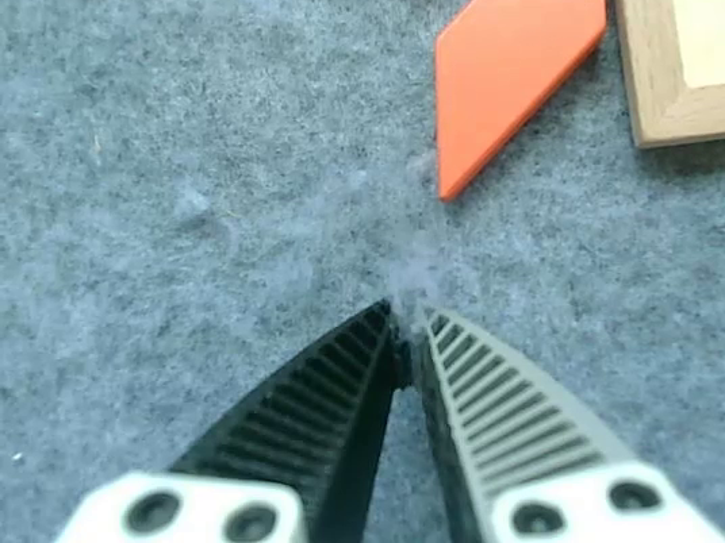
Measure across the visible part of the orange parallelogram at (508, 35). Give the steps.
Actual size ≈ 2.6 cm
Opposite edges: (471, 1), (561, 83)
Size in pixels = √((561 − 471)² + (83 − 1)²) = 122 px
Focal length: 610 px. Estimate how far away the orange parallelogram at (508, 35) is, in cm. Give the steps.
Depth = focal length × actual size ÷ size in pixels = 610 × 2.6 ÷ 122 = 13.0 cm
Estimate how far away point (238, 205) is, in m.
0.143
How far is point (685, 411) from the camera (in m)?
0.126
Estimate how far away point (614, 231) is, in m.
0.131
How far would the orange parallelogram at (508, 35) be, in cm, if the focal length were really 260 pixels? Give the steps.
Depth = focal length × actual size ÷ size in pixels = 260 × 2.6 ÷ 122 = 5.5 cm
